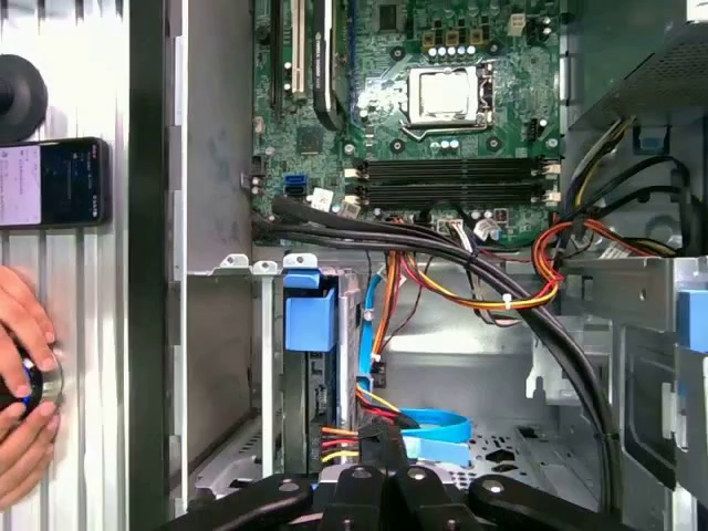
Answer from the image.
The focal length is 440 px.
Operator: Give the depth of the surface at (209, 117) relative to the camera. Measure in millimeters.
Robot: 292
Operator: Let me know how far beyond the surface at (566, 198) the surface at (75, 103) sits along the viewing direction. Measure in millimeters.
Robot: 78
Operator: How far from the surface at (657, 510) is the phone at (54, 183)? Measure in millimeters.
Robot: 494
Operator: Straight-line distance, the surface at (75, 103) to the surface at (523, 344)? Measure in millimeters.
Robot: 455
Operator: From where the camera sits, does the surface at (657, 510) lie nearer than the phone at (54, 183)?
Robot: Yes.
Operator: Compare the depth of the surface at (428, 342) and the surface at (394, 449). Which is farther?
Robot: surface at (428, 342)
Operator: Please tell me the depth of the surface at (523, 344) as seen from the camera. Measure in millimeters.
Robot: 353
